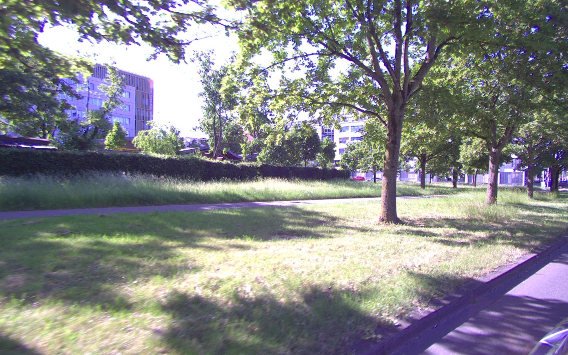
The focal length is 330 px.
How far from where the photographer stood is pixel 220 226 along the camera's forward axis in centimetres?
860

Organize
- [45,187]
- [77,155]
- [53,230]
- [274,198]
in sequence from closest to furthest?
1. [53,230]
2. [45,187]
3. [274,198]
4. [77,155]

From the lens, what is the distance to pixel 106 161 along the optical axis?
2318cm

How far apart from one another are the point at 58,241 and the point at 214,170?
84.8 feet

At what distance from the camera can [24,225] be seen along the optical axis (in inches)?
298

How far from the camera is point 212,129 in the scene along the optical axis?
1537 inches

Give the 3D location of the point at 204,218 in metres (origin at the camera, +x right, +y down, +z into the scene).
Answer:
(-2.30, 1.15, 9.65)

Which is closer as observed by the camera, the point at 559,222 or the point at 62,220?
the point at 62,220

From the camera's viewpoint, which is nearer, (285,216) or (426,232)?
(426,232)

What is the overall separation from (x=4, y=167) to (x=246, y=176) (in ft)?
68.4

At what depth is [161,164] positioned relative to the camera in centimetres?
2675

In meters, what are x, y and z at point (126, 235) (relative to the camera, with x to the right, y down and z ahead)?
(-3.38, 1.20, 7.15)

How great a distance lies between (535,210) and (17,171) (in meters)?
26.3

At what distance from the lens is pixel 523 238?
24.5ft

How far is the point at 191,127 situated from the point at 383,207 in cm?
4181

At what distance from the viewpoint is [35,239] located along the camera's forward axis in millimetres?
6335

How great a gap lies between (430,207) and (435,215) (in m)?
2.15

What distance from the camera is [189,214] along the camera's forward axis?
1012cm

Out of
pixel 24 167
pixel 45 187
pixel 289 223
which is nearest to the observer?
pixel 289 223

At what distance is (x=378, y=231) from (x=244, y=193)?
9206 mm

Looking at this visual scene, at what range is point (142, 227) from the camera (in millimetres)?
7982

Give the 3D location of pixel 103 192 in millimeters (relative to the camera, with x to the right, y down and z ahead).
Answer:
(-6878, 537, 12695)

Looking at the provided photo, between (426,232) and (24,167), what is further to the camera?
(24,167)
